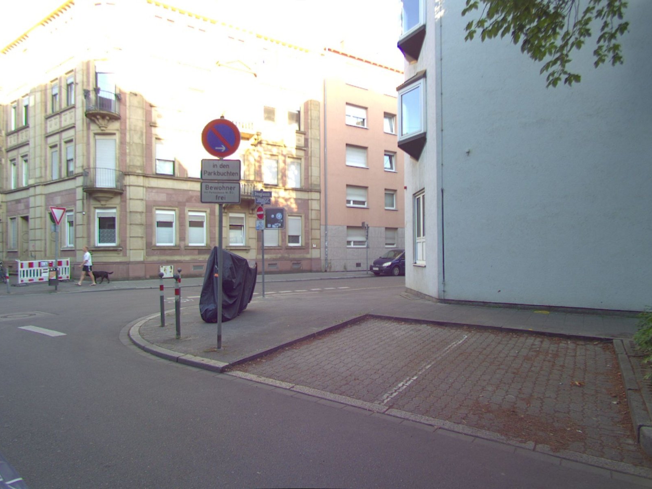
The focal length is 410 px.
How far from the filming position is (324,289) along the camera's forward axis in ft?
54.8

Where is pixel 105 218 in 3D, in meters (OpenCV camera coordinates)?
(-10.77, -1.24, 19.29)

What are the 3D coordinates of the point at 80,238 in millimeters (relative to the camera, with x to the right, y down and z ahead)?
(-12043, -270, 19295)

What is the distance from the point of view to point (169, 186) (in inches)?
813

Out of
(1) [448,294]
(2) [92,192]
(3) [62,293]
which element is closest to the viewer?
(1) [448,294]

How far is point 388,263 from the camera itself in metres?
24.7

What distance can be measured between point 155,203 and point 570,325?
18524mm

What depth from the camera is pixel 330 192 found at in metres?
26.6

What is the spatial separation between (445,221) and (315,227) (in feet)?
52.8

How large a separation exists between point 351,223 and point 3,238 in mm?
22168

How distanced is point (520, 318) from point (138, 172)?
18014mm

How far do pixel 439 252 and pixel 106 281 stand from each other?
602 inches

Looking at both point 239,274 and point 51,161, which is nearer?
point 239,274

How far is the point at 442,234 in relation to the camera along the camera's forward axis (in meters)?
10.2

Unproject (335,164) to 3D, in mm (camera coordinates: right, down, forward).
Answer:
(624, -5179, 26909)

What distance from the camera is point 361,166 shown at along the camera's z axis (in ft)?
93.6

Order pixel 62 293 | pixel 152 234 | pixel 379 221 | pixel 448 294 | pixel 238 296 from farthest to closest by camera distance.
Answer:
pixel 379 221, pixel 152 234, pixel 62 293, pixel 448 294, pixel 238 296

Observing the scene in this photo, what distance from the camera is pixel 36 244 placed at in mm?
21855

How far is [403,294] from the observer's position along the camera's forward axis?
13138 millimetres

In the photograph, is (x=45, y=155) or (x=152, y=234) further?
(x=45, y=155)

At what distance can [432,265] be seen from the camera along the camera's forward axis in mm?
10738

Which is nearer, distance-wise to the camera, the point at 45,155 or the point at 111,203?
the point at 111,203

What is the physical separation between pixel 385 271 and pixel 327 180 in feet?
22.7
